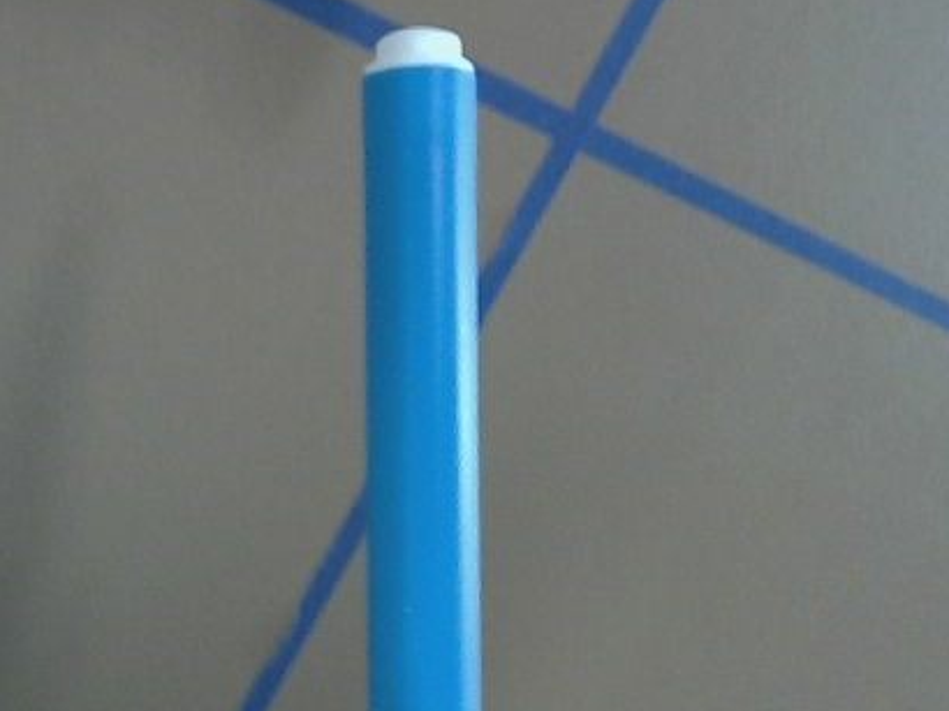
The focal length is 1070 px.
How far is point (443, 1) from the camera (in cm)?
30.1
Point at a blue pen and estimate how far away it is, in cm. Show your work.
Position in the image: (417, 79)
Edges: (369, 416), (475, 415)
Size in pixels = √((475 - 369)² + (416 - 415)²) = 106 px
True size ≈ 1.4 cm
Depth = focal length × true size / size in pixels = 1070 × 1.4 / 106 = 14.1 cm
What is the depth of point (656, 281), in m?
0.36
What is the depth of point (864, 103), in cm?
36.0
